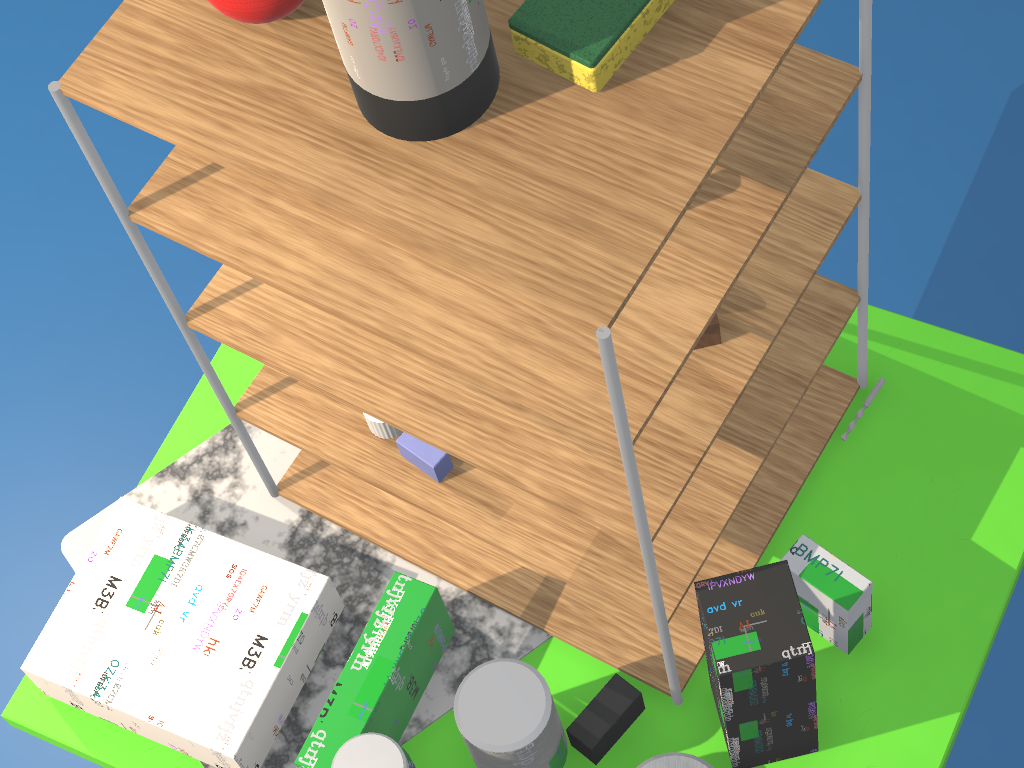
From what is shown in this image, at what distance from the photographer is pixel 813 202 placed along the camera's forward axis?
1514 mm

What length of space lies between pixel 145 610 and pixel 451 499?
0.281 m

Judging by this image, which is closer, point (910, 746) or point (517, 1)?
point (517, 1)

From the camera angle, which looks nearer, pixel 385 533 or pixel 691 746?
pixel 691 746

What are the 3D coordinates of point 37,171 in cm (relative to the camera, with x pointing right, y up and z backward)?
(-68.5, 30.7, -302.1)

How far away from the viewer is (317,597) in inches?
65.82

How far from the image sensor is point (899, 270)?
274.0cm

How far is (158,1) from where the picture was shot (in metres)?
1.317

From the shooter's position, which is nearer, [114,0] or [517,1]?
[517,1]

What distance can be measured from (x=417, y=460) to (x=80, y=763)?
3.748 ft

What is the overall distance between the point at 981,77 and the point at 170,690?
1661 millimetres

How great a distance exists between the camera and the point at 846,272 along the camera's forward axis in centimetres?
274.9

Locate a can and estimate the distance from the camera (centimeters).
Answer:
(509,717), 155.0 centimeters

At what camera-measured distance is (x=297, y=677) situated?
1684mm

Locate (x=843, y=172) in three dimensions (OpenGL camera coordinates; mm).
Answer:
(448, 286, -2826)

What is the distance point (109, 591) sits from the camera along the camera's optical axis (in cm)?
170.1

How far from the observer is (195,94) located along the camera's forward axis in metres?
1.276

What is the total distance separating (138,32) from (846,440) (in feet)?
2.375
